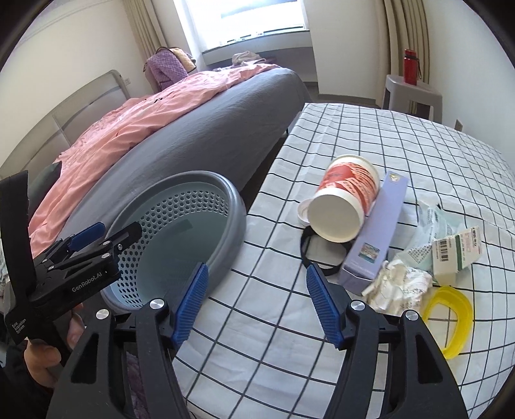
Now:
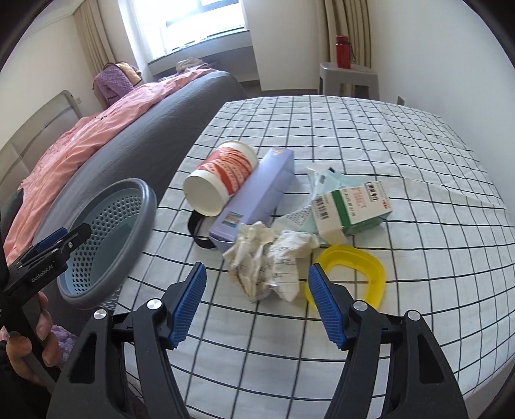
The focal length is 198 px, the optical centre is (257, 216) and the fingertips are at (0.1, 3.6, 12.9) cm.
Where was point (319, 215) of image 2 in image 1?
[439, 257]
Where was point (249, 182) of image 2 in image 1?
[379, 209]
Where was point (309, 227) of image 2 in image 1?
[425, 266]
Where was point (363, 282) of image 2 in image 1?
[454, 320]
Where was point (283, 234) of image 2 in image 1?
[411, 273]
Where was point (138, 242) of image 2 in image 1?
[228, 256]
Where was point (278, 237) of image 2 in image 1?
[407, 276]
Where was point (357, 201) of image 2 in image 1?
[466, 246]
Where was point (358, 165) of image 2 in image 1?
[451, 201]
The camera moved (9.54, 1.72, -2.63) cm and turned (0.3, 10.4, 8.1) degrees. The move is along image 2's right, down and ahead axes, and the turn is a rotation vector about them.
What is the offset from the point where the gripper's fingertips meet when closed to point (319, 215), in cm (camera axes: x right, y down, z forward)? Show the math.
Match in image 1: (439, 257)
Lens distortion: too large to triangulate
Depth by eye ≈ 18.3 cm
Right of the camera ≈ 5.9 cm
Down from the camera ≈ 0.0 cm
From the fingertips = (right, down, depth) − fingertips = (5.9, 0.0, 18.3) − (0.1, 3.6, 12.9) = (5.8, -3.6, 5.4) cm
Is that point where the fingertips would close? no
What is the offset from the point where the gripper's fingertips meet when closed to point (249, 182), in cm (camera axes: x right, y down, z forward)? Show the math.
Match in image 1: (379, 209)
Lens distortion: too large to triangulate
Depth by eye ≈ 21.9 cm
Right of the camera = (x − centre x) × depth ÷ focal length = (249 − 257) × 21.9 ÷ 198 = -0.9 cm
Down from the camera = (y − centre y) × depth ÷ focal length = (182 − 216) × 21.9 ÷ 198 = -3.8 cm
From the fingertips = (right, down, depth) − fingertips = (-0.9, -3.8, 21.9) − (0.1, 3.6, 12.9) = (-1.0, -7.4, 9.0) cm
Is that point where the fingertips would close? no
